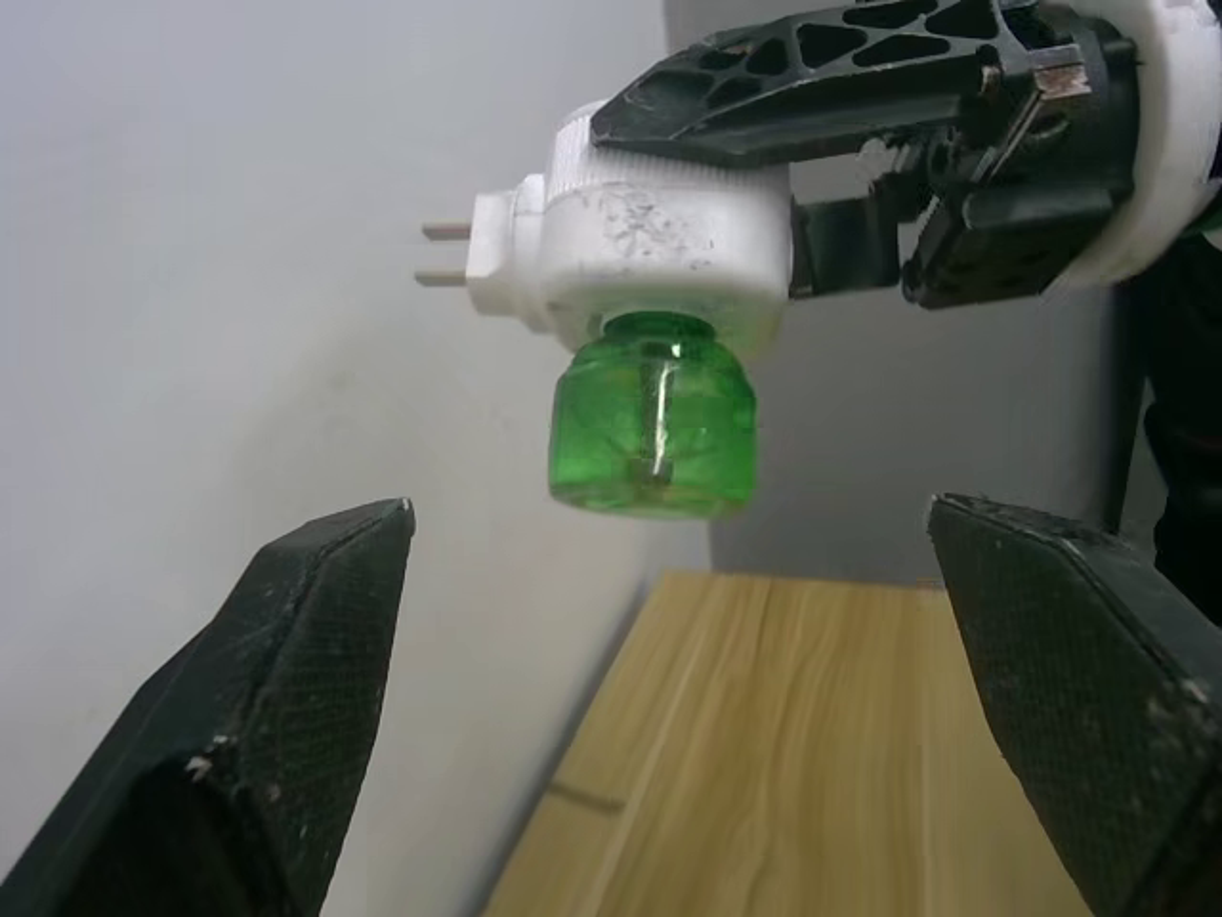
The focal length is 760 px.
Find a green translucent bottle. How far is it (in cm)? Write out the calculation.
Location: (655, 402)
Edges: (653, 314), (653, 516)
Apparent size = 516 - 314 = 202 px
True size ≈ 3.5 cm
Distance from the camera = focal length * true size / apparent size = 760 * 3.5 / 202 = 13.2 cm
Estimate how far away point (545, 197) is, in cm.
13.0
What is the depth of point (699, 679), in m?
0.50
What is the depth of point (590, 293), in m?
0.13
